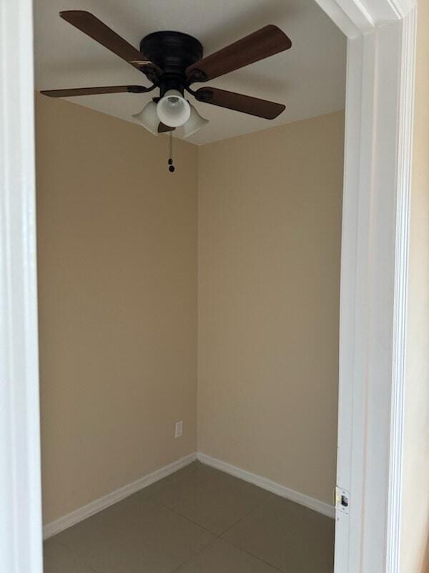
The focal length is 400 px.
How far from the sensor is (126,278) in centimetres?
268

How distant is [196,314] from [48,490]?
1.53m

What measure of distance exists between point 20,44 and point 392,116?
87cm

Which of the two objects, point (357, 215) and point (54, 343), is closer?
point (357, 215)

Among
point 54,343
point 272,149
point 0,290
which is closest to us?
point 0,290

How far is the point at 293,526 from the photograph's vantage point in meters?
2.46

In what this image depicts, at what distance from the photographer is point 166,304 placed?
295 centimetres

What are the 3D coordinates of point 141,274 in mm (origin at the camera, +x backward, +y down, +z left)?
(-2764, -81, 501)

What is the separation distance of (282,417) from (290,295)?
33.4 inches

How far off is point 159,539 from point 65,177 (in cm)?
214

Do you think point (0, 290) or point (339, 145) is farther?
point (339, 145)

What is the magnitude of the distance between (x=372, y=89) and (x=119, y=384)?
7.43 ft

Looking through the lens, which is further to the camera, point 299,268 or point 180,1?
point 299,268

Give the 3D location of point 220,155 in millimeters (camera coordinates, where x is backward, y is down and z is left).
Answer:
(-2996, -972, -45)

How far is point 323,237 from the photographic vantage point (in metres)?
2.53

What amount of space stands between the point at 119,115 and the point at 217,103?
3.35 feet

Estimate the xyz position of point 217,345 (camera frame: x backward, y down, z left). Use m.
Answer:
(-3.09, 0.45, -0.02)

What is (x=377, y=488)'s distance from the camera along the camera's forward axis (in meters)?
1.02

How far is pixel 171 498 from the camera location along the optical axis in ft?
8.86

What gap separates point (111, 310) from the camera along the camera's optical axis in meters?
2.60

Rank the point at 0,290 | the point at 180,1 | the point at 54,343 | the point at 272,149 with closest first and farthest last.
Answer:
the point at 0,290
the point at 180,1
the point at 54,343
the point at 272,149

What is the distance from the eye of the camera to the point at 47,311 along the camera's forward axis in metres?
2.26

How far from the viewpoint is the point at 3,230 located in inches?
15.5
